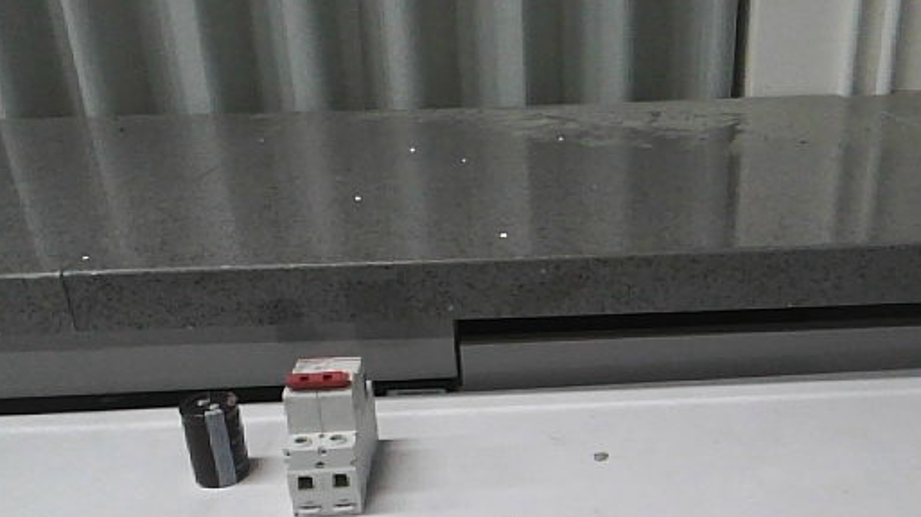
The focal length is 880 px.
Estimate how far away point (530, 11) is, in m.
1.09
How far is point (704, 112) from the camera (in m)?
1.03
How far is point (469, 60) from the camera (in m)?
1.12
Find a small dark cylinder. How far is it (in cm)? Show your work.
Position in the image: (210, 415)
Opposite edges: (206, 391), (224, 486)
Span in pixels = √((224 - 206)² + (486 - 391)²) = 97 px
Physical span ≈ 5.3 cm
Distance = focal length × physical span / span in pixels = 880 × 5.3 / 97 = 48.1 cm
